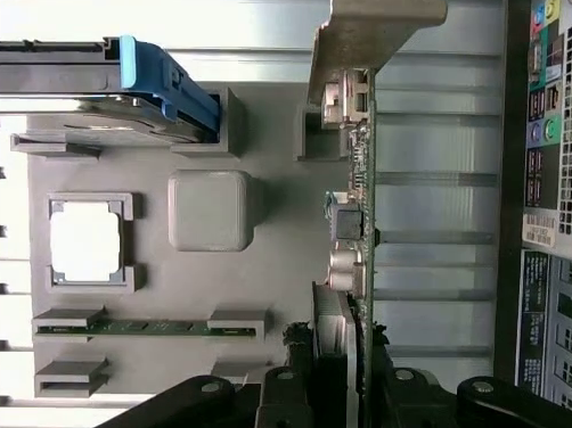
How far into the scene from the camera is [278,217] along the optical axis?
0.976 feet

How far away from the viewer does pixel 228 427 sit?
3.90 inches

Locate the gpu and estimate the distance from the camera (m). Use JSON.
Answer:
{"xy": [359, 217], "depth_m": 0.135}

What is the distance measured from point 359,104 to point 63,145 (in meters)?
0.199

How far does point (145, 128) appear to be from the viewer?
7.72 inches

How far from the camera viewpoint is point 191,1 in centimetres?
29.6

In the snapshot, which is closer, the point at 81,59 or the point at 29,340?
the point at 81,59

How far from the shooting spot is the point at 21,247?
1.030 feet

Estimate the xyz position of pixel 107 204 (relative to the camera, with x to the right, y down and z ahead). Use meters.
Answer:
(-0.112, -0.006, 0.288)

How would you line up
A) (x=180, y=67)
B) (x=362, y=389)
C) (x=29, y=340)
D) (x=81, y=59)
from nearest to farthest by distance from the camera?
(x=362, y=389), (x=81, y=59), (x=180, y=67), (x=29, y=340)

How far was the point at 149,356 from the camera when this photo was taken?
306mm

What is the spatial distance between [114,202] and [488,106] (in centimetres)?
25.0

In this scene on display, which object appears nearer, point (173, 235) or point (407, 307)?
point (173, 235)

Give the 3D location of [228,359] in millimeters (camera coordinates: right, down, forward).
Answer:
(-38, 97, 303)

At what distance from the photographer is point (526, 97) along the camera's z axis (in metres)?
0.271

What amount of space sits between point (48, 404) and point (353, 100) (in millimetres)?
316

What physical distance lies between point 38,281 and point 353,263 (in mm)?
249

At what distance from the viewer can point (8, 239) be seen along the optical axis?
31.4 cm
